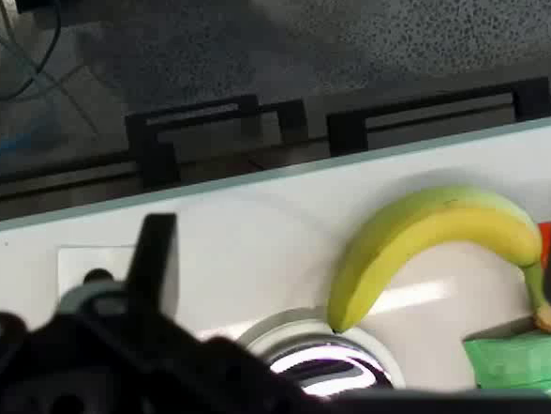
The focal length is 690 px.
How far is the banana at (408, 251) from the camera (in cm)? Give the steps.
Real size ≈ 14.8 cm
Edges: (336, 274), (528, 216)
Size in the image = √((528 − 336)² + (274 − 216)²) = 201 px
Depth = focal length × real size ÷ size in the image = 690 × 14.8 ÷ 201 = 50.8 cm
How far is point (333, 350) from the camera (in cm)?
50.6
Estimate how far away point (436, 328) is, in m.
0.54
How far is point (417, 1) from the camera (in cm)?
142.6
